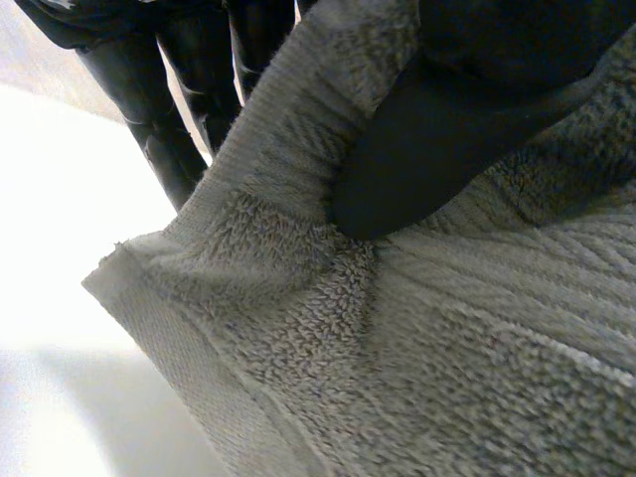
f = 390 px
camera-to-surface at 92,80 distance: 56.2 centimetres
lens-to-surface at 28,40 distance: 51.1 centimetres
the surface at 16,75 depth value: 52.1 centimetres
